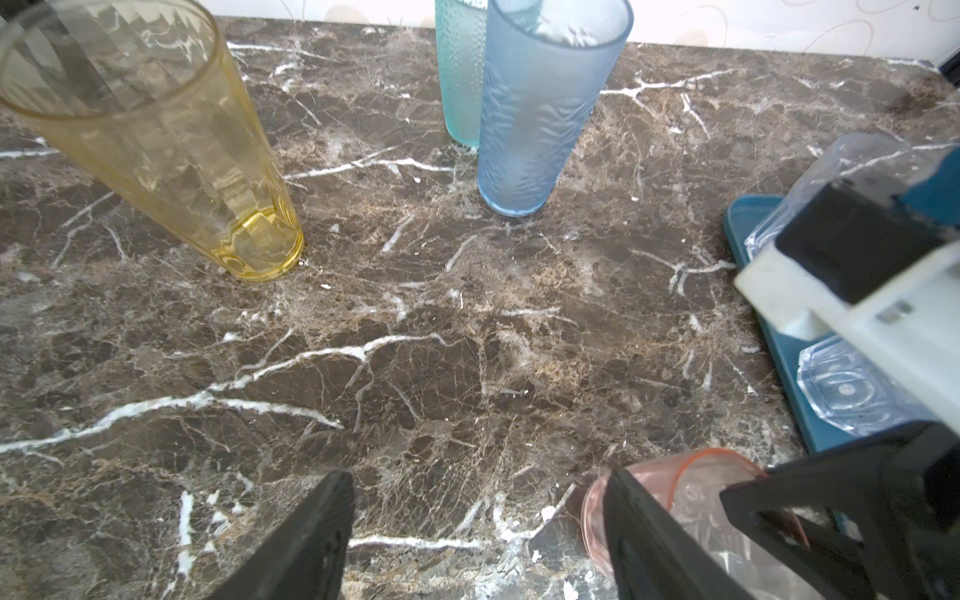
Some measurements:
State the lateral offset of the blue tumbler seen at x=558, y=48 with respect to the gripper tips.
Right by 0.042 meters
Alignment to the blue tray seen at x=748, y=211, two components please: lateral and vertical.
Right by 0.262 meters / up by 0.012 meters
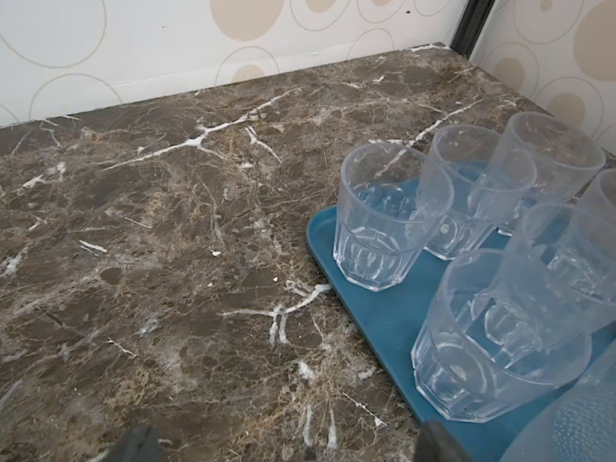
State the lateral offset of the frosted tumbler seen at x=394, y=200 with respect to the gripper tips.
Right by 0.097 meters
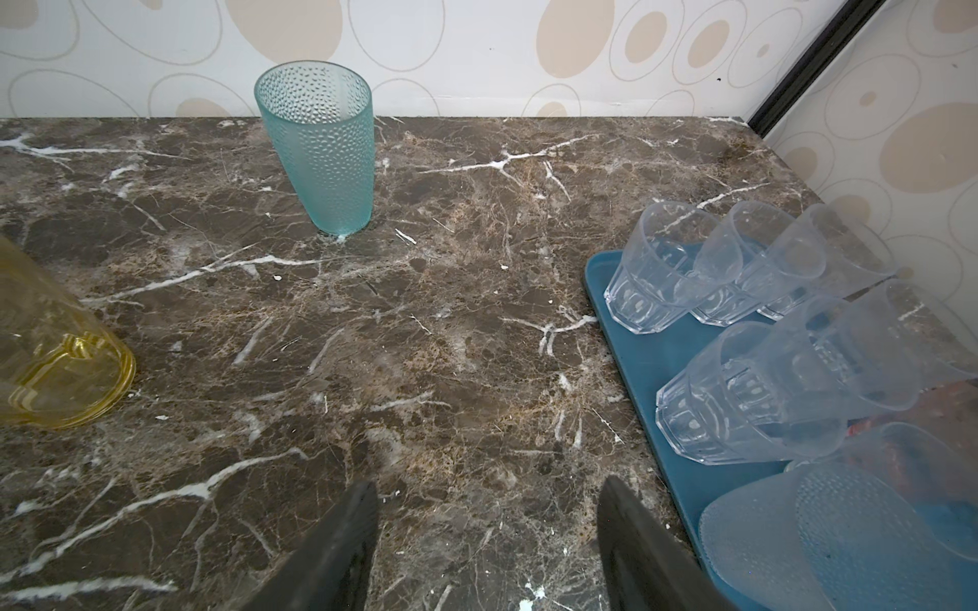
State the lateral offset of the frosted tumbler seen at x=314, y=96 with respect to the gripper tips.
Left by 0.140 meters
